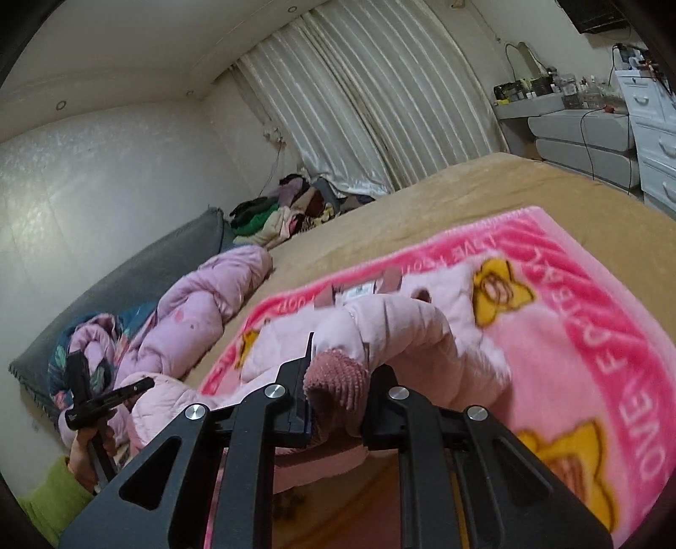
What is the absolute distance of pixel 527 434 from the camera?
0.614 feet

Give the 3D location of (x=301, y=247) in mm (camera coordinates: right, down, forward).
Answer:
(-213, -181, 1569)

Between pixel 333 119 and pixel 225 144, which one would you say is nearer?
pixel 333 119

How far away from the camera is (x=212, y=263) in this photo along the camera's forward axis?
1.192m

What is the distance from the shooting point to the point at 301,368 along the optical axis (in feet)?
0.306

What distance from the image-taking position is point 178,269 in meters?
1.585

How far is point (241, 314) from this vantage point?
1.114m

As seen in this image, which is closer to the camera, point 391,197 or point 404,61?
point 391,197

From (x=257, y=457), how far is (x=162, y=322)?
111.0cm

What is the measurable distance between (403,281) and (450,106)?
7.906ft

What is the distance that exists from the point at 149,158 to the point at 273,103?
1.414 m

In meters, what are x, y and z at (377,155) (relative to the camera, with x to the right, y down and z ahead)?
(0.398, -1.201, 2.353)

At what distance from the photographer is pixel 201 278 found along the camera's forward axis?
1.051 metres

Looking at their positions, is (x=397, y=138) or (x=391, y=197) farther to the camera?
(x=397, y=138)

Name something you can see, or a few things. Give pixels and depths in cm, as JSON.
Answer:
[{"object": "jacket", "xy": [402, 321], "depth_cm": 10.5}]

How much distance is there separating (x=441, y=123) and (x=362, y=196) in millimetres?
1130

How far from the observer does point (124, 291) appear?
1.210 metres

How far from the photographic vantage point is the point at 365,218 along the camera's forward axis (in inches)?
54.02
